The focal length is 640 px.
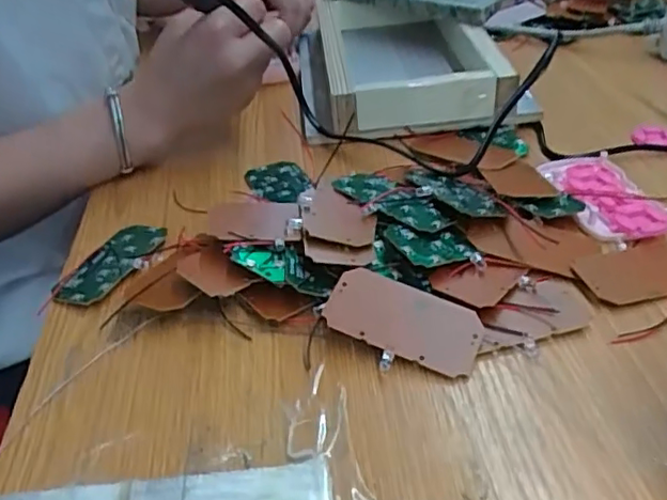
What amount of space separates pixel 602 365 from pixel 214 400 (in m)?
0.180

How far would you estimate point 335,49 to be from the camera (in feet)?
1.896

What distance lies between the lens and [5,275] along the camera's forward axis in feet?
1.832

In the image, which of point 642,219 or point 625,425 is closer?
point 625,425

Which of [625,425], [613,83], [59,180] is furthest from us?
[613,83]

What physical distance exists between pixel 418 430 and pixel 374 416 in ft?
0.065

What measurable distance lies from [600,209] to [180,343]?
0.851 feet

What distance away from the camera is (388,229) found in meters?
0.356

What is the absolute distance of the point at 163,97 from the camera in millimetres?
458

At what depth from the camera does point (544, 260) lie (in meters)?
0.345

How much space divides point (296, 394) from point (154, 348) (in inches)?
3.32

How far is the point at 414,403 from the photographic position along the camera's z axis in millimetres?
285

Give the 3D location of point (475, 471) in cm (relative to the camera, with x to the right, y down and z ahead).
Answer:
(5.6, 8.8, 25.4)

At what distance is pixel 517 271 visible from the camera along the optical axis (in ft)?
1.120

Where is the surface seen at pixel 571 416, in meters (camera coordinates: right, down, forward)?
(0.102, 0.071, 0.275)

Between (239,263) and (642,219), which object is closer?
(239,263)

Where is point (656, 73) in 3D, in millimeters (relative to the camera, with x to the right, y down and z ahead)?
(318, -174, 630)

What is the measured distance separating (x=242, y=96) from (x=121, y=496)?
11.86 inches

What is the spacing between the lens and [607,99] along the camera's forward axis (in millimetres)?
666

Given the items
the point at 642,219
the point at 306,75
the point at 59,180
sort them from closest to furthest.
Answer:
the point at 642,219, the point at 59,180, the point at 306,75

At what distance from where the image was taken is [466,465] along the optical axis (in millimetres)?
257

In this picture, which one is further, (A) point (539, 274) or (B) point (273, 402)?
(A) point (539, 274)

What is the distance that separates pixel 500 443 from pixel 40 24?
41.7 centimetres
